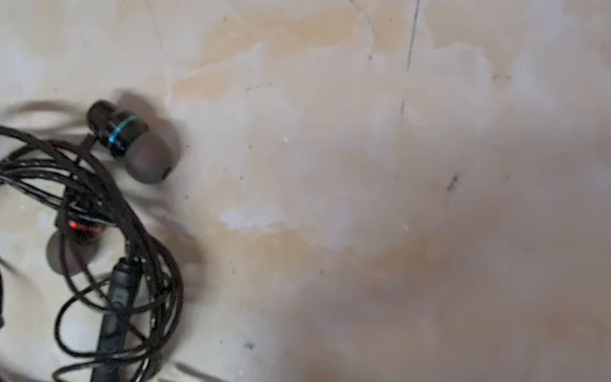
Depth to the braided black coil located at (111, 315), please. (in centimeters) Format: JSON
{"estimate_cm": 12.6}
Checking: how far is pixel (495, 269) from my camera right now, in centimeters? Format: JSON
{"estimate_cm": 12.5}
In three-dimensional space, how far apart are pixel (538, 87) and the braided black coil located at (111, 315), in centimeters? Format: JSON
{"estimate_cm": 11.5}
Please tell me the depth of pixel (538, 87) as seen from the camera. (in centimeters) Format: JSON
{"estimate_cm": 12.6}
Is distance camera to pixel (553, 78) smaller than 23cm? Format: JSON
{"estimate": true}
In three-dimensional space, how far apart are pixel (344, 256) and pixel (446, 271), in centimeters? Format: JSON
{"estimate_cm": 2.4}
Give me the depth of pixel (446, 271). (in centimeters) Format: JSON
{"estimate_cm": 12.6}
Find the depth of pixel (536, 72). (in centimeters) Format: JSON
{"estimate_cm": 12.6}
